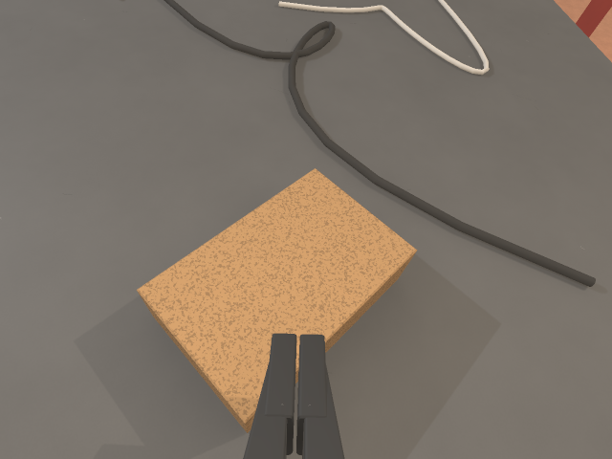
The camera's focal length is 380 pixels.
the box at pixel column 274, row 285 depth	17cm
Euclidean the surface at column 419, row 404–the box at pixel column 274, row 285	9cm
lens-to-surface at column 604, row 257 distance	24cm
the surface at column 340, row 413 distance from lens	17cm
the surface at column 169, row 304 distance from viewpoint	16cm
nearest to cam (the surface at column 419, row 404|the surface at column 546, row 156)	the surface at column 419, row 404
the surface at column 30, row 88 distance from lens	27cm
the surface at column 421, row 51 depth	35cm
